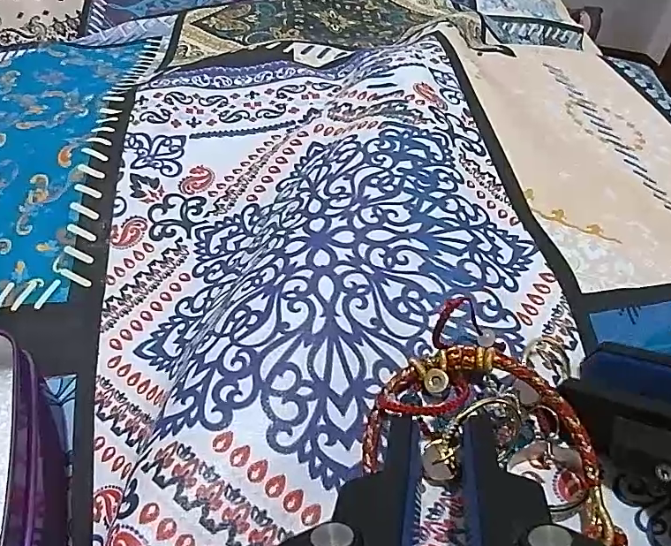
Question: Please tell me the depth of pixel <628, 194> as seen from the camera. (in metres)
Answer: around 0.217 m

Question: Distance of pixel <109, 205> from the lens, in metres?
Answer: around 0.210 m

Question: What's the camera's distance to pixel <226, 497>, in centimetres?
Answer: around 11.0 cm

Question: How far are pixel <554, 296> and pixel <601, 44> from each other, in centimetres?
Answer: around 214.6 cm

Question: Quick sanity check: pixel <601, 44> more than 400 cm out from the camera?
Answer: nope

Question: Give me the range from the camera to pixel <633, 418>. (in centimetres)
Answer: around 11.0 cm

